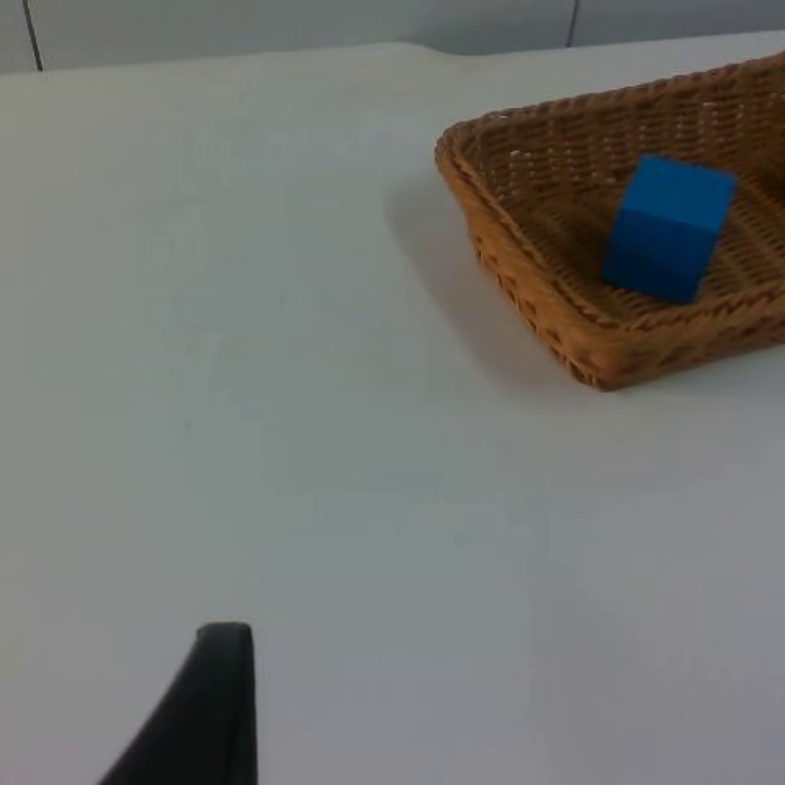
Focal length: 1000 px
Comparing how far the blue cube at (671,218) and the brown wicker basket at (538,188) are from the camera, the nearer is the blue cube.
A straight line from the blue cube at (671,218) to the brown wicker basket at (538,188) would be 107 mm long.
